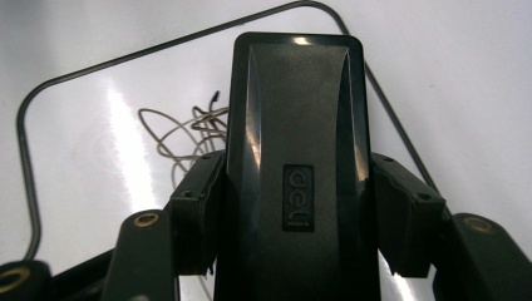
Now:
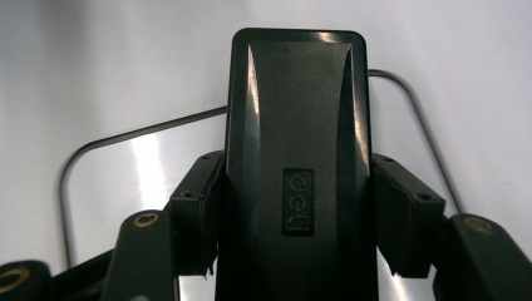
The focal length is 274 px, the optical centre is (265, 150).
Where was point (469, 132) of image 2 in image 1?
[394, 47]
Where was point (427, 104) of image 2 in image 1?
[355, 27]
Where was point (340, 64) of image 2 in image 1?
moved
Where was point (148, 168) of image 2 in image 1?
[103, 100]
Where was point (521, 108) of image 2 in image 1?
[437, 24]
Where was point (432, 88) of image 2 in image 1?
[358, 14]
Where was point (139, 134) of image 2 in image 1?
[94, 73]
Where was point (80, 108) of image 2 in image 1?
[38, 57]
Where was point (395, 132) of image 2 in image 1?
hidden
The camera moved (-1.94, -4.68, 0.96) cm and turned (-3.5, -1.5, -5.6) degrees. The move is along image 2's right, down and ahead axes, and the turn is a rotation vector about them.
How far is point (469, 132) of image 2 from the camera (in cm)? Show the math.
Match in image 1: (394, 47)
Lens distortion: small
Without the rotation = (394, 47) rotated by (3.5, 1.5, 5.6) degrees = (417, 40)
Shift in y = 40 - 132 = -92 px
Pixels from centre = 40 - 150 = -110 px
Depth = (focal length * move down - pixels from centre * move ahead) / shift = (274 * (-4.68) - (-110) * 0.96) / (-92) = (-1282.32 - (-105.6)) / (-92) = -1176.72 / (-92) = 12.8 cm
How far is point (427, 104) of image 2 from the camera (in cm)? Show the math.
Match in image 1: (355, 27)
Lens distortion: small
Without the rotation = (355, 27) rotated by (3.5, 1.5, 5.6) degrees = (379, 15)
Shift in y = 15 - 104 = -89 px
Pixels from centre = 15 - 150 = -135 px
Depth = (focal length * move down - pixels from centre * move ahead) / shift = (274 * (-4.68) - (-135) * 0.96) / (-89) = (-1282.32 - (-129.6)) / (-89) = -1152.72 / (-89) = 13.0 cm
